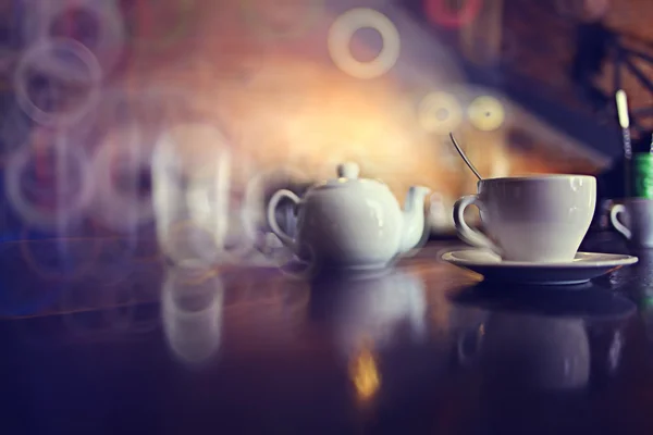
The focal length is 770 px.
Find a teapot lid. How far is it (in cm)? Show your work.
Position in the image: (344, 176)
Endpoints: (313, 187), (359, 171)
Span in pixels = sqrt((359 - 313)**2 + (187 - 171)**2) = 49 px
Actual span ~ 4.8 cm
Depth = focal length * actual span / span in pixels = 770 * 4.8 / 49 = 75.4 cm
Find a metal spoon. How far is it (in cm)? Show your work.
Position in the image: (465, 157)
Endpoints: (450, 133), (480, 179)
Span in pixels = sqrt((480 - 450)**2 + (179 - 133)**2) = 55 px
Actual span ~ 5.4 cm
Depth = focal length * actual span / span in pixels = 770 * 5.4 / 55 = 75.6 cm
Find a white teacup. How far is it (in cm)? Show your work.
Position in the image: (530, 216)
Endpoints: (455, 223), (593, 210)
Span in pixels = sqrt((593 - 455)**2 + (223 - 210)**2) = 139 px
Actual span ~ 11.5 cm
Depth = focal length * actual span / span in pixels = 770 * 11.5 / 139 = 63.7 cm
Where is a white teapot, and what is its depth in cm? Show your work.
Position in the image: (352, 222)
Endpoints: (269, 222), (423, 221)
Span in pixels = sqrt((423 - 269)**2 + (222 - 221)**2) = 154 px
Actual span ~ 14.4 cm
Depth = focal length * actual span / span in pixels = 770 * 14.4 / 154 = 72.0 cm
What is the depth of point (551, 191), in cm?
62.8
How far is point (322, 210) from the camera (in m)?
0.72
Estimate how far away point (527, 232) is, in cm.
64.1
